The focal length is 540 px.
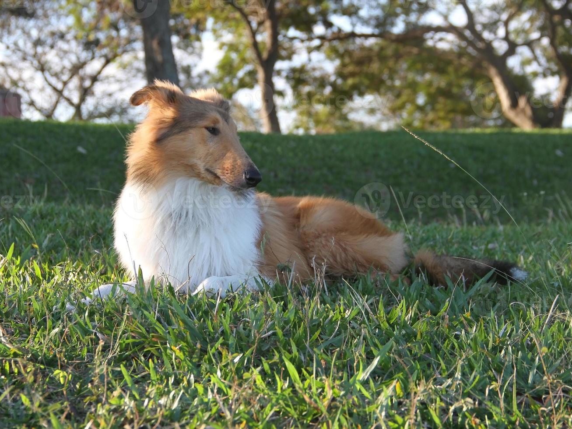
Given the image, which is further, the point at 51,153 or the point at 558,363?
the point at 51,153

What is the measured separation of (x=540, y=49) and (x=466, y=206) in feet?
62.5

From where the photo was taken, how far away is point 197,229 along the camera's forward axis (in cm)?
359

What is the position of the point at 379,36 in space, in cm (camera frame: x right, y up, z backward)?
(356, 677, -2051)

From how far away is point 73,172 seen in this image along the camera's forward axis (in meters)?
9.26

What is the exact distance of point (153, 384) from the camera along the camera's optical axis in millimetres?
2412

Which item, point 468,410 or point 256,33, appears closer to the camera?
point 468,410

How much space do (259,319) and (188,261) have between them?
810 mm

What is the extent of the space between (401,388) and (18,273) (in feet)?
8.77

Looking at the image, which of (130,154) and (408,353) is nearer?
(408,353)

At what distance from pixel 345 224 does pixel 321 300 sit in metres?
0.98

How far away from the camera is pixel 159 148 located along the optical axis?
3.58m

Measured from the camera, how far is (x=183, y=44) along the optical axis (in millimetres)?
23752

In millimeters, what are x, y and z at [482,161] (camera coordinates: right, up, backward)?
(4445, 1203, -12194)

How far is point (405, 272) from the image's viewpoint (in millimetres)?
4121

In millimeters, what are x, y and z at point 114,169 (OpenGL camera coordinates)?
(-3073, 804, -9657)

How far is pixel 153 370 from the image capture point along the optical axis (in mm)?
2467

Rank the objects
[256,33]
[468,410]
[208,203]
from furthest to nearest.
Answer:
[256,33] → [208,203] → [468,410]

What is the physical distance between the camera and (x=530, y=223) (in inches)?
326

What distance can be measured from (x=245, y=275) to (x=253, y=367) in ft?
3.45

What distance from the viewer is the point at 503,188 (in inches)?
439

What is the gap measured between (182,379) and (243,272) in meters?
1.17

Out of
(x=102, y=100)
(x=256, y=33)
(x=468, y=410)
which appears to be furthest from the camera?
(x=102, y=100)
